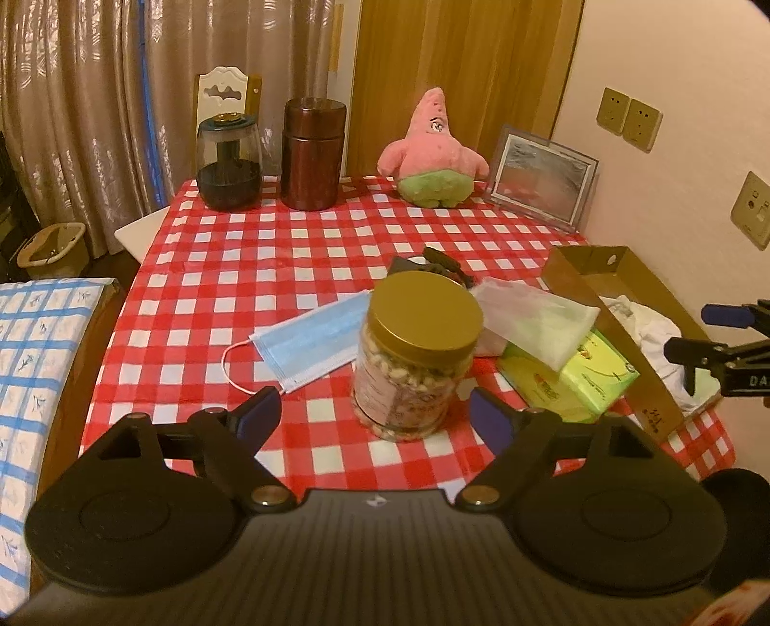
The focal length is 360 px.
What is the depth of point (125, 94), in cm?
105.5
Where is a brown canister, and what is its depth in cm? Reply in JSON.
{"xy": [314, 123], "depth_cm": 53.3}
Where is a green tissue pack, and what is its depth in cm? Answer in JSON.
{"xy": [578, 392], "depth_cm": 29.4}
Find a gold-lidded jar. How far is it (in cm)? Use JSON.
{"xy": [423, 324], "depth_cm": 26.5}
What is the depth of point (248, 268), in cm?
49.1
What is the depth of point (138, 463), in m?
0.06
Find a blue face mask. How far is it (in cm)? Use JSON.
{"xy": [316, 342], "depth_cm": 41.1}
